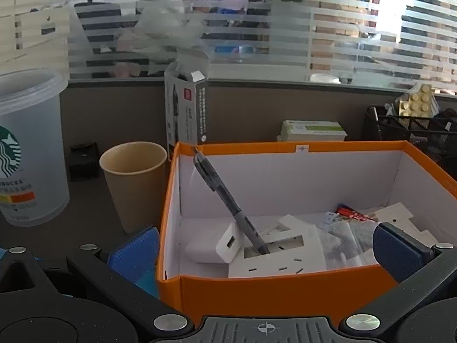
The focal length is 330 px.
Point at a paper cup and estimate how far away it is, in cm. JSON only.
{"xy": [135, 182], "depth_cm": 31.6}
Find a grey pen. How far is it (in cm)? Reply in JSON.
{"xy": [225, 195], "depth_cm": 32.1}
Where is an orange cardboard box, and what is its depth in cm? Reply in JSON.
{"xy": [450, 182], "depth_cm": 31.5}
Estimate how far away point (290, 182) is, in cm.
39.1
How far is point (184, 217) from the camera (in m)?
0.39
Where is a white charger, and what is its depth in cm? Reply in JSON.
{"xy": [230, 241], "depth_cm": 30.6}
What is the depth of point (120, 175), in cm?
30.7
